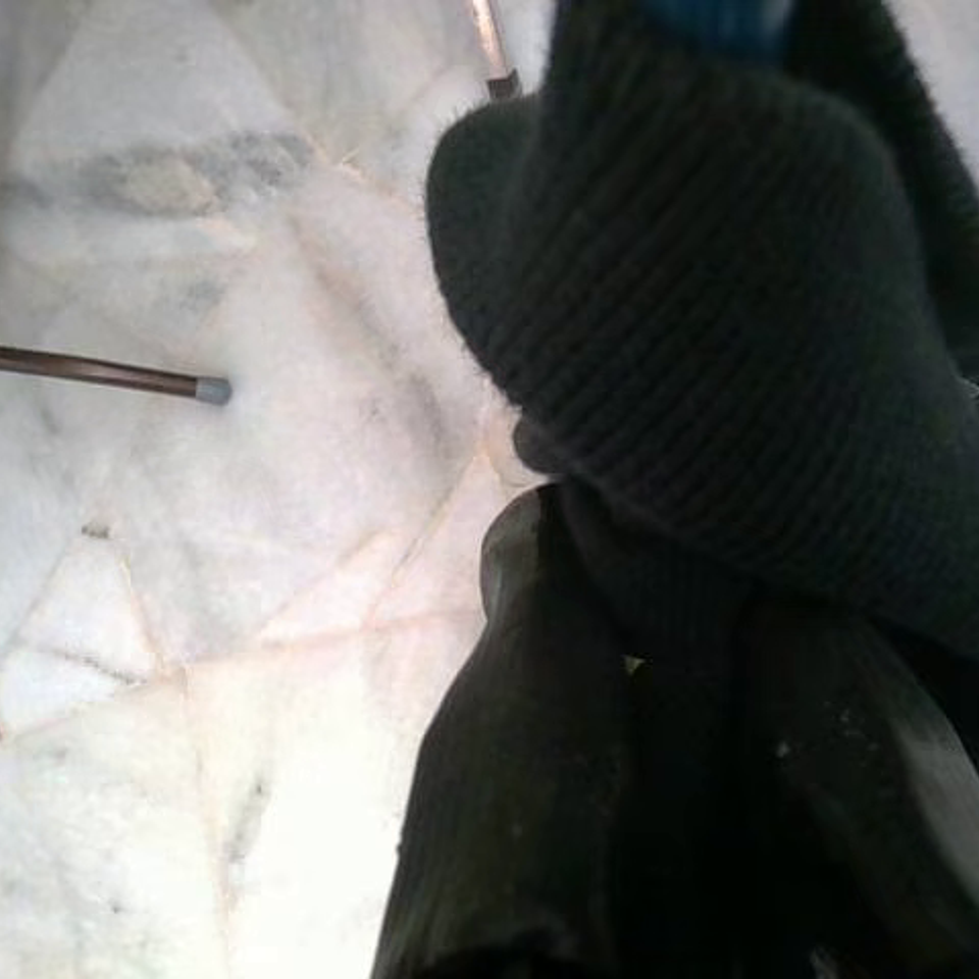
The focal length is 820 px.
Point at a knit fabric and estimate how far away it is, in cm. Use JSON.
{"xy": [690, 255], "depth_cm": 5.4}
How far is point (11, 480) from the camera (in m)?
0.814
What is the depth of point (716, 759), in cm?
6.5
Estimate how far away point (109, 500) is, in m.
0.786
